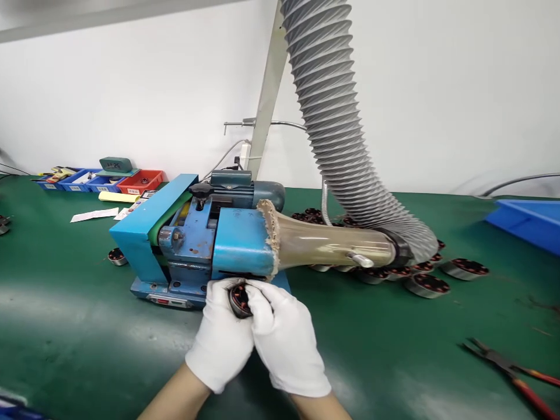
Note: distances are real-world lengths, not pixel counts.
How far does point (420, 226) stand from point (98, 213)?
2.481 feet

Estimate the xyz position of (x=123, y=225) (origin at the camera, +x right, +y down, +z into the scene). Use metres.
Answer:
(-0.183, 0.027, 0.173)

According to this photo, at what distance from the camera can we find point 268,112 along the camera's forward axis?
53.2 centimetres

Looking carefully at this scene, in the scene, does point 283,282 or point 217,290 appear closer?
point 217,290

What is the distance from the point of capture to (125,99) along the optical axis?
49.3 centimetres

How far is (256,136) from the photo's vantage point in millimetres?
585

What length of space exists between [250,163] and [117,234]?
0.549m

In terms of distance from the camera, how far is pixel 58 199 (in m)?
0.478

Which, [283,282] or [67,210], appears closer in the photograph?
[283,282]

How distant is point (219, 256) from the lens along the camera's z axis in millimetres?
227

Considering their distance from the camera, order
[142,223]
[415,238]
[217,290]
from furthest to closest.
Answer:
[415,238], [217,290], [142,223]

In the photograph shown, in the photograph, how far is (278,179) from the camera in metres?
0.804

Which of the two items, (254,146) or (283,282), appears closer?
(283,282)

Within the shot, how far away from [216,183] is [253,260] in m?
0.271

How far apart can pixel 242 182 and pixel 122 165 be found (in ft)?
1.899

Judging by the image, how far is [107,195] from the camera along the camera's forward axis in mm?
482

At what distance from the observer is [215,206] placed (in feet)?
1.264

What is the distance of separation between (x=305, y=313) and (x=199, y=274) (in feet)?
0.465

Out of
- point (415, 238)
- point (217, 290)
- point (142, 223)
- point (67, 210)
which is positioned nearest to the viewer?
point (142, 223)

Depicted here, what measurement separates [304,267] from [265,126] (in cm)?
50.2

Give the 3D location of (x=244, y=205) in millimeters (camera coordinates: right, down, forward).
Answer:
(-77, -15, 451)

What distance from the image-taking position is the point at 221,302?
0.213 m

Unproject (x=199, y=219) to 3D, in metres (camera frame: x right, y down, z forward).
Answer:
(-0.123, 0.021, 0.285)
